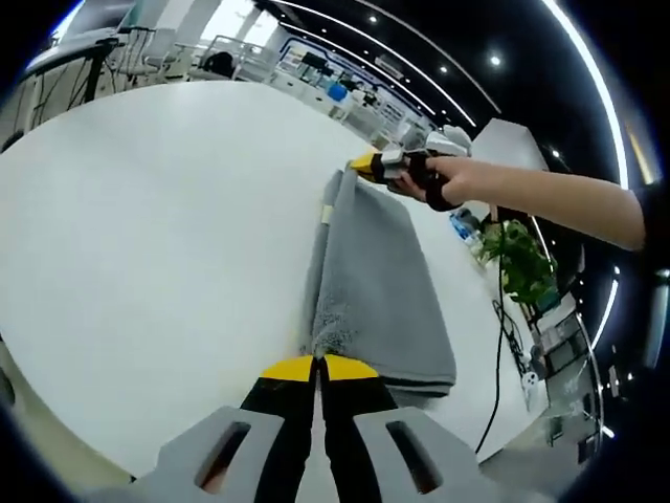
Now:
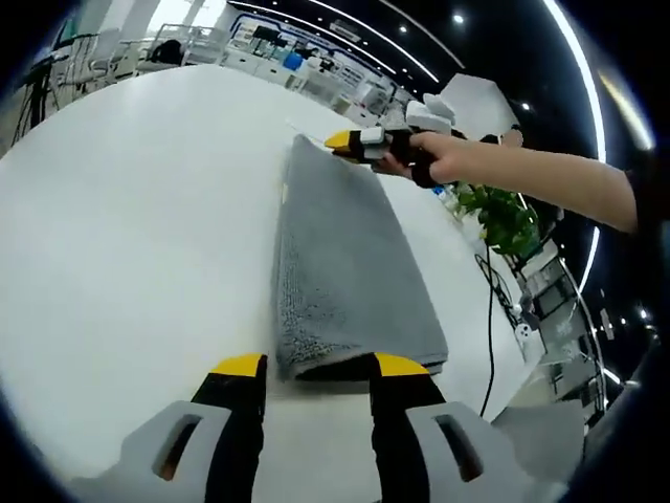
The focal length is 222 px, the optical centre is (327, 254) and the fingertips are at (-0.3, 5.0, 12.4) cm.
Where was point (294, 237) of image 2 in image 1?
[332, 250]
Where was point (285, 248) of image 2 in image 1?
[322, 262]
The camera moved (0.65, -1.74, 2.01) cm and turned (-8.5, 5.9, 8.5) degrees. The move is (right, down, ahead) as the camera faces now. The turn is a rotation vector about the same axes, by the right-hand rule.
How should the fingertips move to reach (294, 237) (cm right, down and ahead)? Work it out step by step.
In image 1: (332, 250)
Lens distortion: small
With the camera's turn undone = (332, 250) rotated by (8.5, -5.9, -8.5) degrees = (306, 218)
Parallax in y = 218 - 237 = -19 px
Pixels from centre = 218 - 254 = -36 px
Depth = (focal length × move down - pixels from centre × move ahead) / parallax = (222 × (-1.74) - (-36) × 2.01) / (-19) = (-386.28 - (-72.36)) / (-19) = -313.92 / (-19) = 16.5 cm
Right of the camera = (x - centre x) × depth / focal length = (294 - 327) × 16.5 / 222 = -2.5 cm
Down from the camera = (y - centre y) × depth / focal length = (237 - 254) × 16.5 / 222 = -1.3 cm
From the fingertips = (right, down, depth) - fingertips = (-2.5, -1.3, 16.5) - (-0.3, 5.0, 12.4) = (-2.2, -6.3, 4.1) cm
Between the fingers? no
